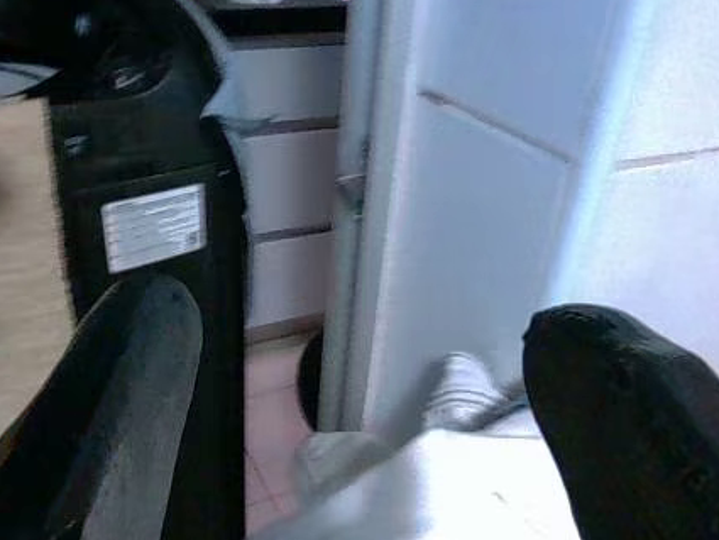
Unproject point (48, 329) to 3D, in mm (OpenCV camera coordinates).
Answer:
(-187, 35, 392)

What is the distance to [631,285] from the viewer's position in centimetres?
34.5

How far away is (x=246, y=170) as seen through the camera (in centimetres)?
44.6

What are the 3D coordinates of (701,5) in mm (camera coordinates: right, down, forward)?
(132, -102, 271)

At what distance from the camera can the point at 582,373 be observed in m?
0.088

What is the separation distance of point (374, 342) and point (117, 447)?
40.0 cm

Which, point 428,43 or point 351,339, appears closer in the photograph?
point 428,43

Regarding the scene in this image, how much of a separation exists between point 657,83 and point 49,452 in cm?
28.2

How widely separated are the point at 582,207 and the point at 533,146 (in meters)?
0.036

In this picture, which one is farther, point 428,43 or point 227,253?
point 227,253

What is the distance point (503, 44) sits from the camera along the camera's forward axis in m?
0.319

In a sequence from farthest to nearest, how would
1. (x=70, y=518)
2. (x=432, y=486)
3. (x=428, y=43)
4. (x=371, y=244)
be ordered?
(x=371, y=244), (x=428, y=43), (x=432, y=486), (x=70, y=518)

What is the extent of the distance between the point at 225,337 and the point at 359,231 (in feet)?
0.431

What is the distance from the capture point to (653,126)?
0.294 metres

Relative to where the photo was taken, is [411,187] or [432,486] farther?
[411,187]

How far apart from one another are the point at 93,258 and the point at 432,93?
21.9 centimetres

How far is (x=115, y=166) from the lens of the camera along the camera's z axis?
38.9cm

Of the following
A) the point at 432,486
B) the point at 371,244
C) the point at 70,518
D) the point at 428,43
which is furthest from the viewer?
the point at 371,244

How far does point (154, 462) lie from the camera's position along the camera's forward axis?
0.077 m

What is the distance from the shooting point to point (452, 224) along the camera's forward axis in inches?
14.91

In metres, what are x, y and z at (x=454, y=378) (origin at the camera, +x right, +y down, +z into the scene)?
(0.049, 0.057, 0.361)

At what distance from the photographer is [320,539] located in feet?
0.835

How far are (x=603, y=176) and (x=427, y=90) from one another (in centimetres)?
11.8
